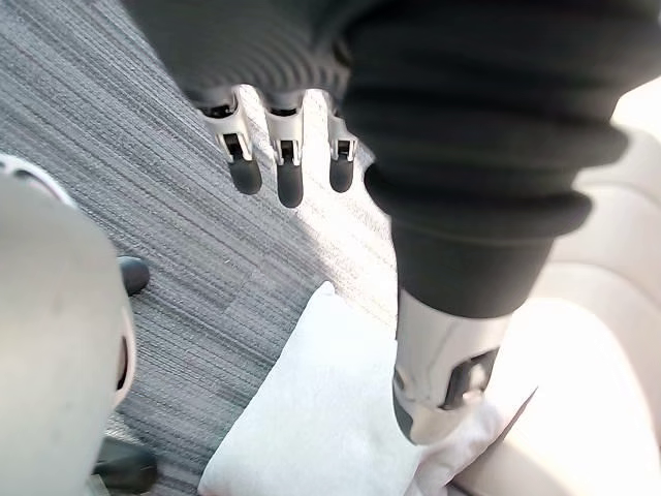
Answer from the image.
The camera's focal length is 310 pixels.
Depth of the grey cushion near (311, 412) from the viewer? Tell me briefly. Close to 461 millimetres.
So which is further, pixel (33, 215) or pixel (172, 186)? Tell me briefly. The more distant is pixel (172, 186).
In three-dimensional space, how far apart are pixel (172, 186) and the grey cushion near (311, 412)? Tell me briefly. The distance is about 447 millimetres.
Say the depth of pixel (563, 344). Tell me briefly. That's 459 millimetres.
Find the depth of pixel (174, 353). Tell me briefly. Somewhere near 542 millimetres.
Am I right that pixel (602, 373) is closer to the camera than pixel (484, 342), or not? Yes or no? No.
